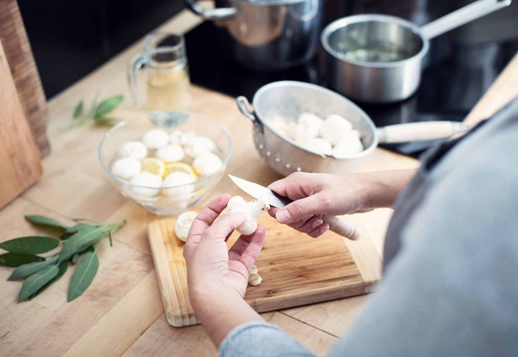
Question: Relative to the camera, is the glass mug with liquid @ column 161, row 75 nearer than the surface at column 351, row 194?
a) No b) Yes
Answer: a

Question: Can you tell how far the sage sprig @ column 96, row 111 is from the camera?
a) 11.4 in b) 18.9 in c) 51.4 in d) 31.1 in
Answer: c

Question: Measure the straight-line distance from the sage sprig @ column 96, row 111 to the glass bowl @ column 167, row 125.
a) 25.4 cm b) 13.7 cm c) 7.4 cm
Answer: b

